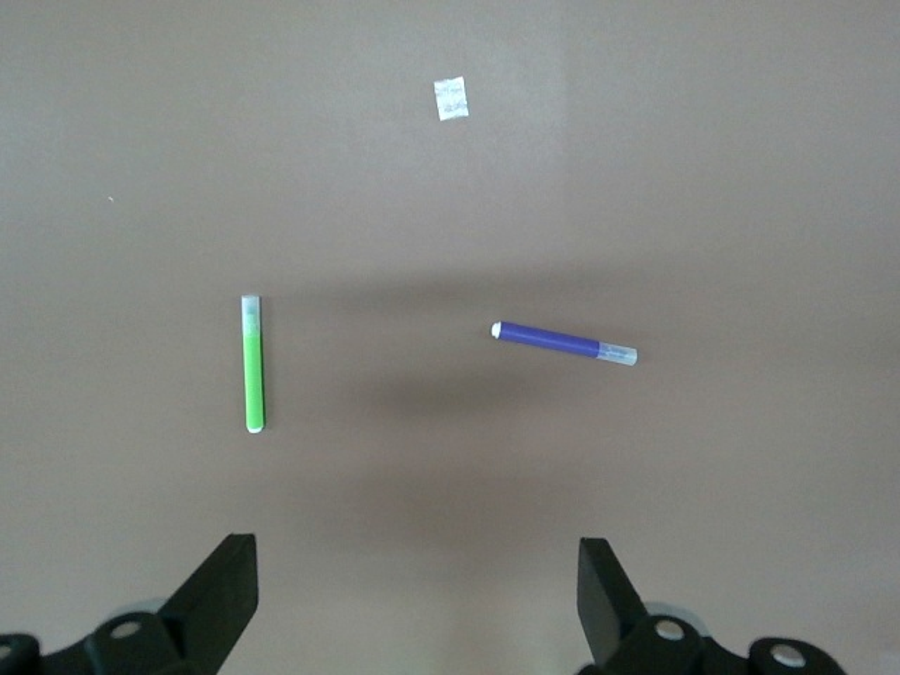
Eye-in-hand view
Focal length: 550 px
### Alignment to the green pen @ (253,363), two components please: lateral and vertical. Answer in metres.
Left: 0.175 metres and up: 0.014 metres

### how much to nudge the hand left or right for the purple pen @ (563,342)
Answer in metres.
Right: 0.107 metres

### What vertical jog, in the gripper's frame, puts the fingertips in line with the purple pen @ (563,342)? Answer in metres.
Up: 0.035 metres

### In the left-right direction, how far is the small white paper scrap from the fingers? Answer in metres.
Right: 0.007 metres

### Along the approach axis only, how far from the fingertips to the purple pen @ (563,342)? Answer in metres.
0.328 metres

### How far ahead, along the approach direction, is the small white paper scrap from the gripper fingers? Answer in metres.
0.295 metres

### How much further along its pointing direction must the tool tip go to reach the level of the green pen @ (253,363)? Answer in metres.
0.339 metres

